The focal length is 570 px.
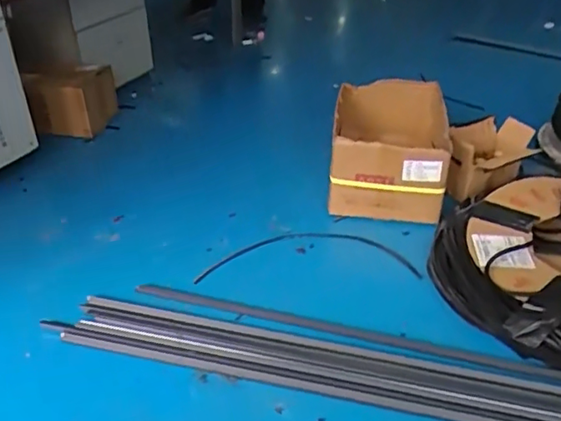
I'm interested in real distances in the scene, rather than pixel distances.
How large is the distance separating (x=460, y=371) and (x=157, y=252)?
0.662m

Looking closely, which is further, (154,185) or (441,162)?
(154,185)

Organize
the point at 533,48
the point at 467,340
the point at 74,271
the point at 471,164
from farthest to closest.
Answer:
the point at 533,48
the point at 471,164
the point at 74,271
the point at 467,340

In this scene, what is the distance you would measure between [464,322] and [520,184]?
1.420 ft

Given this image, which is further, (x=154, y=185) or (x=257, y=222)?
(x=154, y=185)

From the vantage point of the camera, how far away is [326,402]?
92.8cm

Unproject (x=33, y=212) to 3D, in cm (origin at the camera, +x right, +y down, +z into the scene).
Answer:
(-62.4, 0.5, 140.4)

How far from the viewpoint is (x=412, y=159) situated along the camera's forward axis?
1237mm

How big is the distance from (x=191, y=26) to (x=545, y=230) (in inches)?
63.17

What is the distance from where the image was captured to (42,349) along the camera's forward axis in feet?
3.280

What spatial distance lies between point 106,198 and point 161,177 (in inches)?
6.04

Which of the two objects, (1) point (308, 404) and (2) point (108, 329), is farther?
(2) point (108, 329)

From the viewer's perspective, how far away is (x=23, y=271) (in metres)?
1.202

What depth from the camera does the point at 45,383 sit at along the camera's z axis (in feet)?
3.096

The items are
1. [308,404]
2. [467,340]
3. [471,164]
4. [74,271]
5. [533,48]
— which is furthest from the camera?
[533,48]

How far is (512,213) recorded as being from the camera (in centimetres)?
124.9

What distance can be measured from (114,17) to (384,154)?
1.092m

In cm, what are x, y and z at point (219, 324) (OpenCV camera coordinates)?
(-11.3, 21.2, 105.6)

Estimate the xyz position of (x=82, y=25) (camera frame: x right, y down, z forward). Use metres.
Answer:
(-0.624, -0.582, 1.752)

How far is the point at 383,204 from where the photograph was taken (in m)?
1.316

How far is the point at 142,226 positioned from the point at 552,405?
89.9 centimetres

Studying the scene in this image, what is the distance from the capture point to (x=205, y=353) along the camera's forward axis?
0.996 metres

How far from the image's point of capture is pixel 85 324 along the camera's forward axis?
1047 mm
